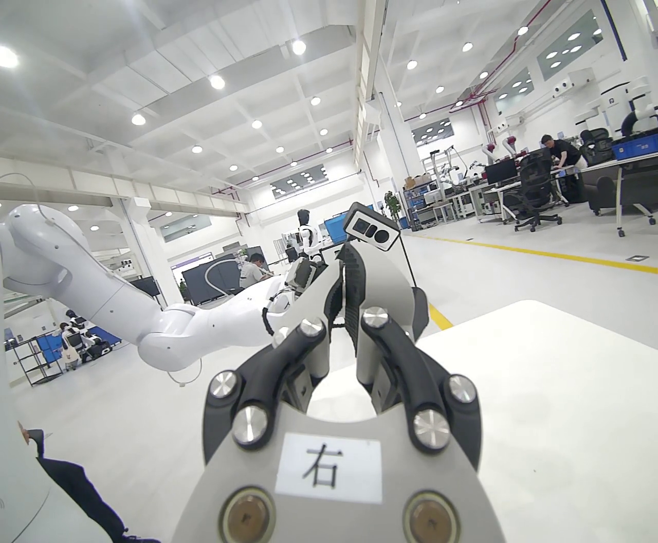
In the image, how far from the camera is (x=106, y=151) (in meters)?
3.749

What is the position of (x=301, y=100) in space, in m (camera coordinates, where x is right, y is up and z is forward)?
(-0.659, 3.106, 4.587)

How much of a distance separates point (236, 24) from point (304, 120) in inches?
106.65

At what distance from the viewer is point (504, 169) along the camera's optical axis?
451.2 centimetres

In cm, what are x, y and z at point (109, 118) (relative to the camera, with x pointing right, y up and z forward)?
(-326.0, 207.2, 316.8)

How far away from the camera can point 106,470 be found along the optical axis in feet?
5.452

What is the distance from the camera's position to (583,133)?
10.726 ft

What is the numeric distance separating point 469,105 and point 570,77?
2292 mm

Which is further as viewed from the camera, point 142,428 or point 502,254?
point 502,254

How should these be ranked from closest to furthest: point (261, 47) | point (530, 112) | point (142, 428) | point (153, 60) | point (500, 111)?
point (142, 428) → point (153, 60) → point (261, 47) → point (530, 112) → point (500, 111)

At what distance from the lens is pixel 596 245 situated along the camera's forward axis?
2371mm

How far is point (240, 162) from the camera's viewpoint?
227.44 inches

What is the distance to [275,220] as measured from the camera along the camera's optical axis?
6813mm

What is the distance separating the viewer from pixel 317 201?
682.9 cm

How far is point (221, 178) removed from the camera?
609.5 centimetres

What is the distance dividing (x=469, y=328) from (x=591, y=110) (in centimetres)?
495.9

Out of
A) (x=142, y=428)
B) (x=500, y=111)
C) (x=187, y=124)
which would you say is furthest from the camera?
(x=500, y=111)

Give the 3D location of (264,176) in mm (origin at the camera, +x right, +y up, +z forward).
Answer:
(-1988, 2410, 6800)

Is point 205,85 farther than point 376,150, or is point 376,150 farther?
point 376,150

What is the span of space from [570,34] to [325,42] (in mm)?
5476

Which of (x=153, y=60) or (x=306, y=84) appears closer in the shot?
(x=153, y=60)

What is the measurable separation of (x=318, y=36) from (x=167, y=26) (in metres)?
1.985

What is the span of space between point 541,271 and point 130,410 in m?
4.588
